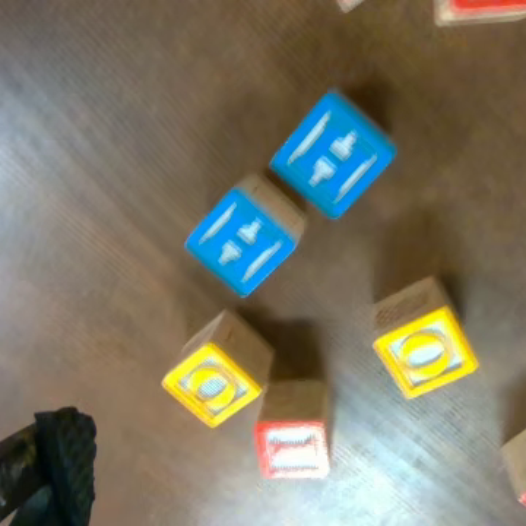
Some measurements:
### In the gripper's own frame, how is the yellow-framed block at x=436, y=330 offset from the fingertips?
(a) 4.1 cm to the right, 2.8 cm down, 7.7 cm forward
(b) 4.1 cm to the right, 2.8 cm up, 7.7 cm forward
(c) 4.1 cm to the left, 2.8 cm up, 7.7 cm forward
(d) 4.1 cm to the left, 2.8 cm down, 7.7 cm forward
(a) 4.1 cm to the right, 2.8 cm down, 7.7 cm forward

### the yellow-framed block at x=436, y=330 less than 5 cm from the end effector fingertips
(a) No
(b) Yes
(a) No

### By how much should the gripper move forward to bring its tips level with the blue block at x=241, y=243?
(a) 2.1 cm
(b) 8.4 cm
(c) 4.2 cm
(b) 8.4 cm

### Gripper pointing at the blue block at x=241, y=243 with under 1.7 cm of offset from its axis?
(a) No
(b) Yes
(a) No

